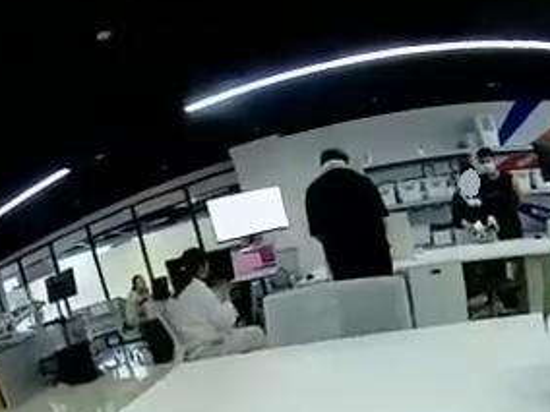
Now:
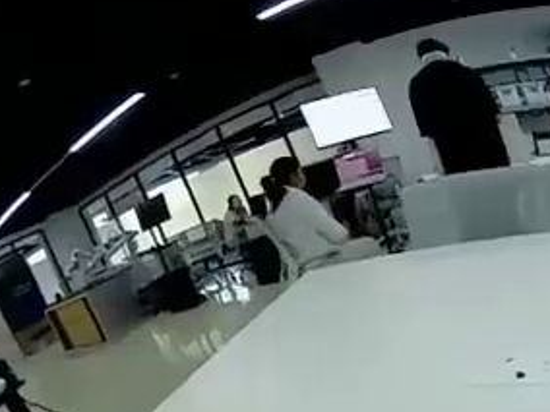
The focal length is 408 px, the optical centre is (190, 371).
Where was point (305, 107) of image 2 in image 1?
[211, 201]
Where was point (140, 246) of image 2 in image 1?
[45, 317]
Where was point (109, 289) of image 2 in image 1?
[12, 356]
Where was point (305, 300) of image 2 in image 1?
[181, 384]
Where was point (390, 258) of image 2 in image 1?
[255, 353]
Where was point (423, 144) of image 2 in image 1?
[313, 242]
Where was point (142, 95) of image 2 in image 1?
[67, 171]
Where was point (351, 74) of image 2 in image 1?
[264, 166]
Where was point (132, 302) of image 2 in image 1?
[33, 371]
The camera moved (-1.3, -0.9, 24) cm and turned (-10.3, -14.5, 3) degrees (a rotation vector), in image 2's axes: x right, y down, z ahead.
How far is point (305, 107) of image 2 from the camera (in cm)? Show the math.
Match in image 1: (211, 201)
Lens distortion: too large to triangulate
Depth by eye ~ 205.2 cm
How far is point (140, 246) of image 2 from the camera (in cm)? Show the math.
Match in image 1: (45, 317)
Lens distortion: too large to triangulate
Depth by eye ~ 481.7 cm
